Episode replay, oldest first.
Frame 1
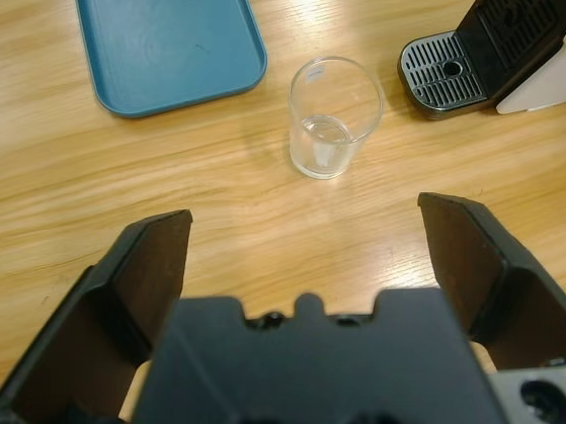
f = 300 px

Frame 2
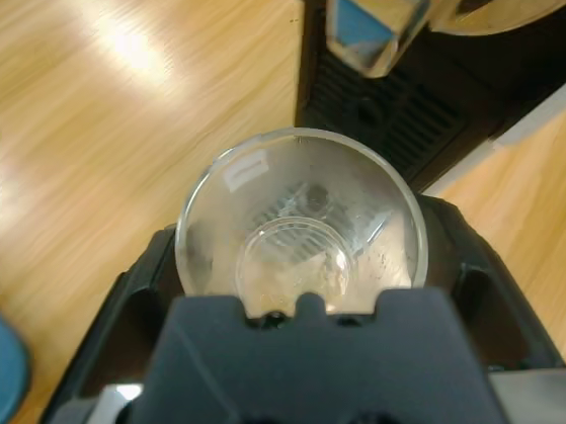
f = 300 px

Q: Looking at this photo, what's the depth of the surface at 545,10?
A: 61 millimeters
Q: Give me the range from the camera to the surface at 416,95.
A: 110 millimeters
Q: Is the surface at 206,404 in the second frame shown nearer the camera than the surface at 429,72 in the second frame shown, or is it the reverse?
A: The surface at 206,404 in the second frame shown
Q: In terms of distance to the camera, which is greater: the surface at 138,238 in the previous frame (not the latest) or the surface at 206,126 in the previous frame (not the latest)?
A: The surface at 206,126 in the previous frame (not the latest)
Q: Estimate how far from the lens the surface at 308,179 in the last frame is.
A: 108 millimeters
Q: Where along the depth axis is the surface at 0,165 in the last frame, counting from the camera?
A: 211 millimeters
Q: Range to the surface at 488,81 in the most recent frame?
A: 88 millimeters
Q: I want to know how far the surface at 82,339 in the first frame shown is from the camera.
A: 71 millimeters
